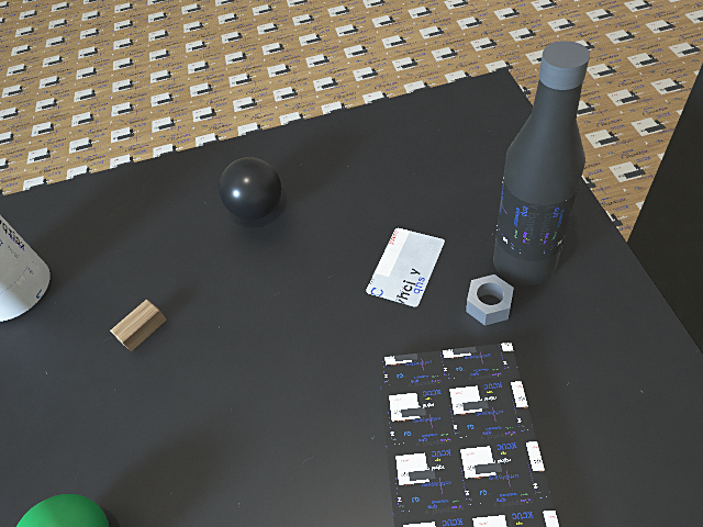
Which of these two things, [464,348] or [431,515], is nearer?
[431,515]

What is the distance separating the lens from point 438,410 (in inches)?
18.59

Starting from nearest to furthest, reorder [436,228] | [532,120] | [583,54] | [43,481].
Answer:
[583,54]
[532,120]
[43,481]
[436,228]

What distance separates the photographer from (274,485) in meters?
0.469

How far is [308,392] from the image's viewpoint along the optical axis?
0.513 m

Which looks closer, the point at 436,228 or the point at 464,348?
the point at 464,348

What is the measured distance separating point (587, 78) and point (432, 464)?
2.011 m

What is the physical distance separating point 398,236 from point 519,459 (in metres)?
0.253

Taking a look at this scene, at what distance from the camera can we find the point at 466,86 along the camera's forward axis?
2.409ft

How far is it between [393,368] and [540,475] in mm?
142

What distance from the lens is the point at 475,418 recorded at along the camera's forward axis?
464 mm

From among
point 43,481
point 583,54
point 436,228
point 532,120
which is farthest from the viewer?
point 436,228

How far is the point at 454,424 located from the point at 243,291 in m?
0.249

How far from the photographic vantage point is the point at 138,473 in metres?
0.488

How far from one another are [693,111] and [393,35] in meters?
1.720

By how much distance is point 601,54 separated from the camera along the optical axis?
2171 millimetres

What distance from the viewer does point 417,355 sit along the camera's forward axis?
0.504 metres

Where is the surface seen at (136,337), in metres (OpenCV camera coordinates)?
(-0.206, 0.071, 0.556)

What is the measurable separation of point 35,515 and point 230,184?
13.14 inches

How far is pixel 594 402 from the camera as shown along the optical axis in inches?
18.79

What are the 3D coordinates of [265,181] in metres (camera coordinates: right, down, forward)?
(-0.089, -0.085, 0.599)

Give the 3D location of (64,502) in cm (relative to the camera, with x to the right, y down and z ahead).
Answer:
(-21.0, 17.5, 42.4)

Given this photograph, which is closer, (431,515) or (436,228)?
(431,515)
